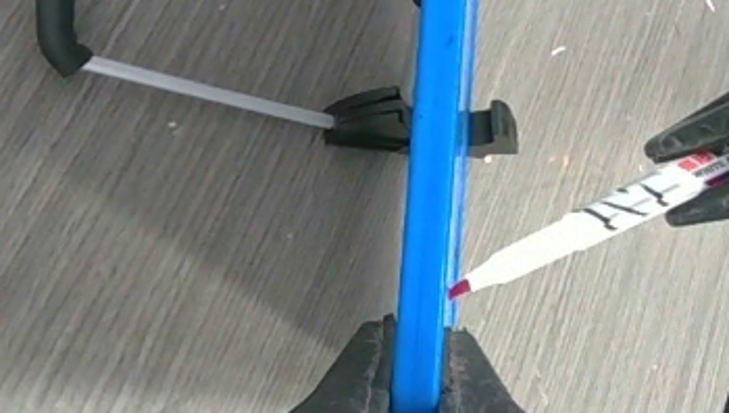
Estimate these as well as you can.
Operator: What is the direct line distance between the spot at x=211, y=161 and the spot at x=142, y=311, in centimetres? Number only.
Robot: 5.3
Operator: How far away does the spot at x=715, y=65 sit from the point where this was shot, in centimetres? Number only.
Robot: 46.1
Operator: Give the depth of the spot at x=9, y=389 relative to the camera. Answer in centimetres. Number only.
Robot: 25.3
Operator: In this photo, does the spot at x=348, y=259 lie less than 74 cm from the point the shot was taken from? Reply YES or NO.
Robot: YES
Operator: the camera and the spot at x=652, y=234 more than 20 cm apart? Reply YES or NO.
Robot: YES
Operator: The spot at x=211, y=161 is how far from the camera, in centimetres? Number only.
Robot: 29.5
